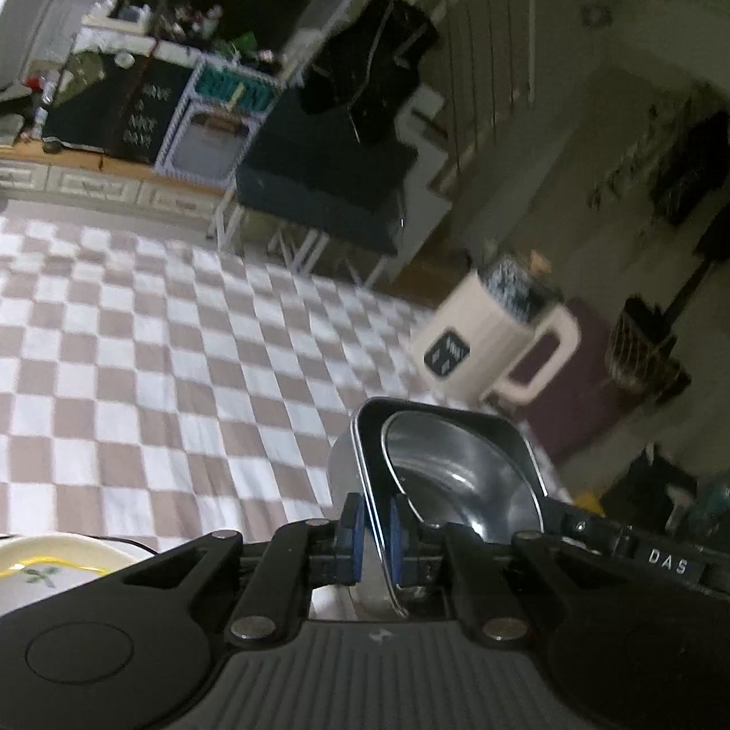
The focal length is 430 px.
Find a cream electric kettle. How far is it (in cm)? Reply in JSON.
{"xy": [499, 311], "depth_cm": 53.5}
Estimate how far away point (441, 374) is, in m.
0.599
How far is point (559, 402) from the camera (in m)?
2.149
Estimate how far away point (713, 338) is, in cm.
168.1
